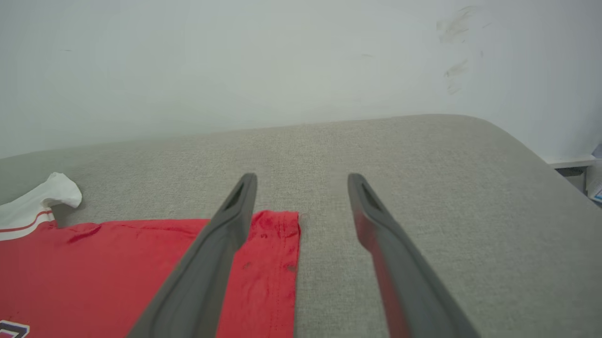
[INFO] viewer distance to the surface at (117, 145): 0.426 metres
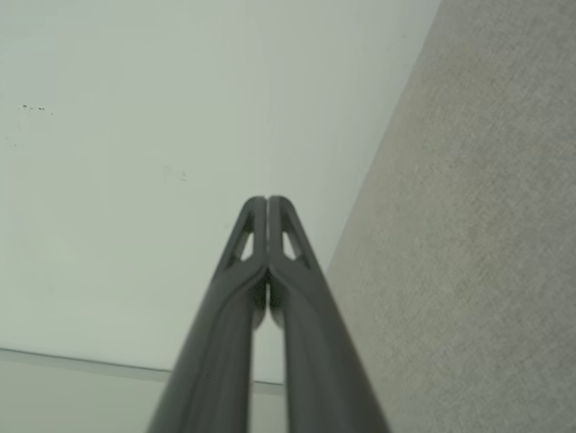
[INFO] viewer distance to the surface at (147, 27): 0.528 metres
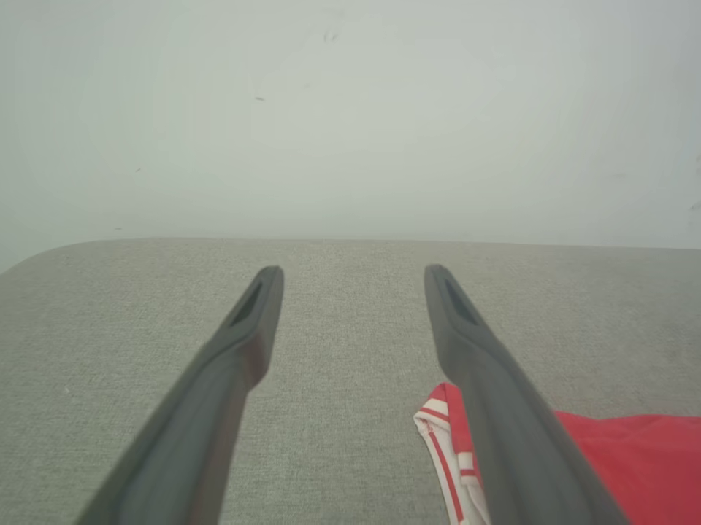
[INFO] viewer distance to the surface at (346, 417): 0.249 metres
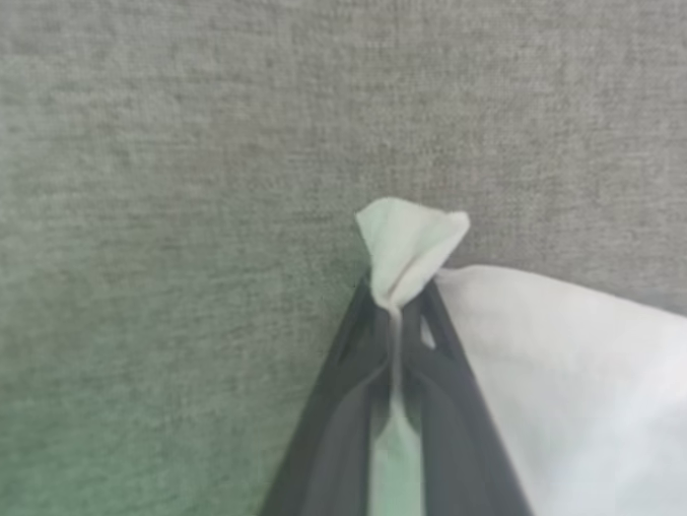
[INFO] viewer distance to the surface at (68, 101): 0.079 metres
